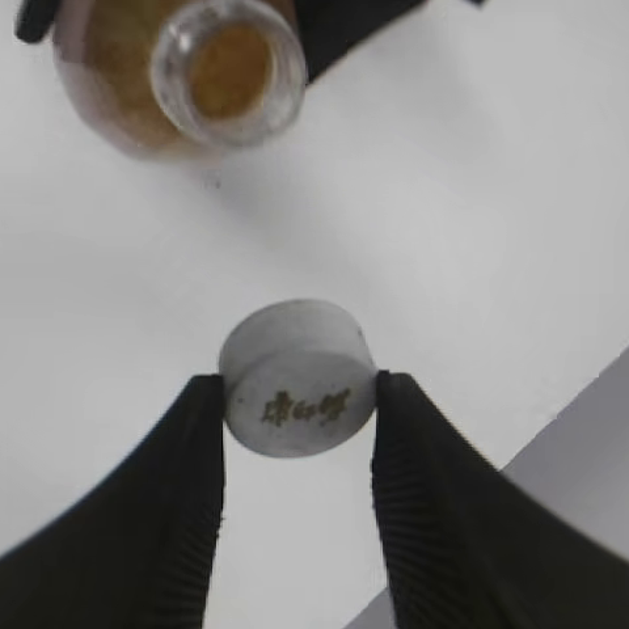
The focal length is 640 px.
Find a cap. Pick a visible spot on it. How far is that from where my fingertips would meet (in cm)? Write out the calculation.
Where the fingertips would meet: pixel (302, 425), depth ≈ 12.1 cm
Cap: pixel (295, 380), depth ≈ 10.2 cm
Ahead = object depth - fingertip depth = 10.2 - 12.1 = -1.9 cm
Right of the fingertips ≈ -0.1 cm
Down from the fingertips ≈ -1.1 cm
Straight-line distance = sqrt(ahead^2 + right^2 + down^2) = sqrt((-1.9)^2 + (-0.1)^2 + (-1.1)^2) = 2.2 cm
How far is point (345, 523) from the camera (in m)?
0.476
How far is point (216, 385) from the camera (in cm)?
11.2
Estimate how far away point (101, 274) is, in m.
0.348
